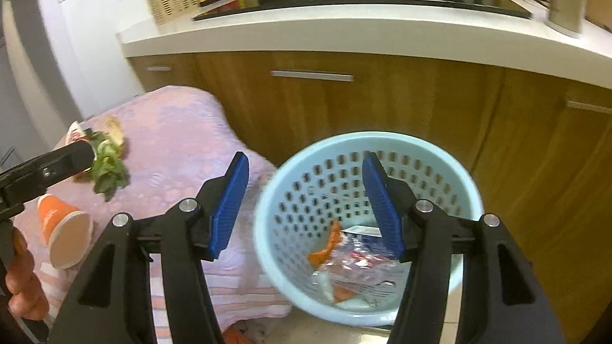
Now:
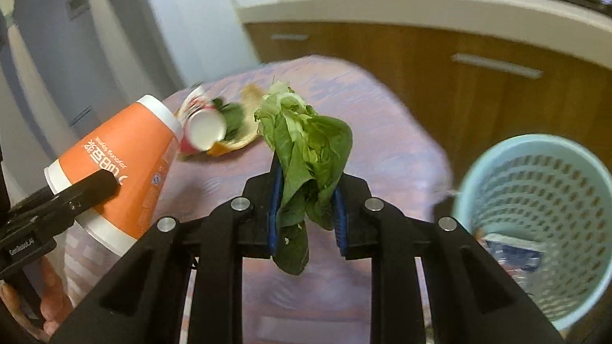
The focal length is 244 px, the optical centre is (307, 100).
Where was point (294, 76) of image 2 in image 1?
[151, 104]
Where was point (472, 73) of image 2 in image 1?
[293, 84]
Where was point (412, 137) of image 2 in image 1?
[212, 146]
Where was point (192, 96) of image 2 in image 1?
[72, 129]
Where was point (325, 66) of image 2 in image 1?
[174, 94]
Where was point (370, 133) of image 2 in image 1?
[184, 146]
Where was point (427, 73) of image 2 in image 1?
[259, 90]
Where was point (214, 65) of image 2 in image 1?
[105, 98]
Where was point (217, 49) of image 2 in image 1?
[106, 83]
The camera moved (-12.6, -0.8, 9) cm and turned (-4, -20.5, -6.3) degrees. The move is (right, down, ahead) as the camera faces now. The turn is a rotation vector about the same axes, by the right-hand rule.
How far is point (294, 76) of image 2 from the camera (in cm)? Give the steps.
Same point in image 1: (151, 104)
Lens distortion: too large to triangulate
Depth ≈ 41.8 cm
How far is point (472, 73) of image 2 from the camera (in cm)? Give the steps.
Same point in image 1: (293, 84)
Lens distortion: too large to triangulate
Depth ≈ 31.7 cm
